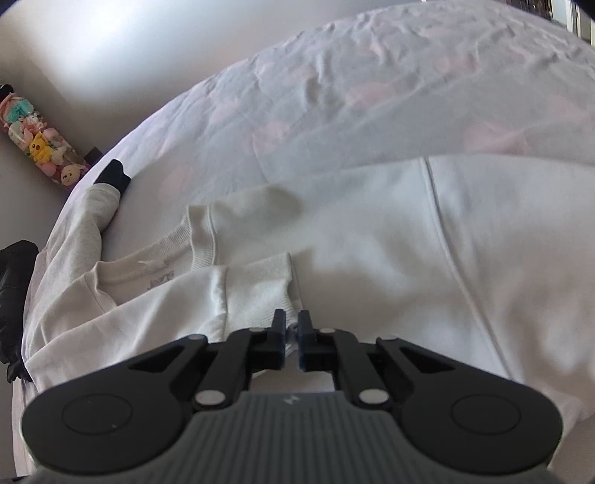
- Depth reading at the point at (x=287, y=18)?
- about 112.0cm
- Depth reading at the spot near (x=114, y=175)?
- about 44.0cm
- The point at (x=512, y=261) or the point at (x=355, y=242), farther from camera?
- the point at (x=355, y=242)
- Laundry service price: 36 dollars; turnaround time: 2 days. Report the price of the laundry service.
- The laundry service costs 36 dollars.
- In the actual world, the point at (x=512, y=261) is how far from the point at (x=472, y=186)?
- about 6.6cm
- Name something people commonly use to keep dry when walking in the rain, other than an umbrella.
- A raincoat
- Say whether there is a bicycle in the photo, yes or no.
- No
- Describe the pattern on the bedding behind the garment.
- Faint pink spots
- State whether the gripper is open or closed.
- Nearly closed
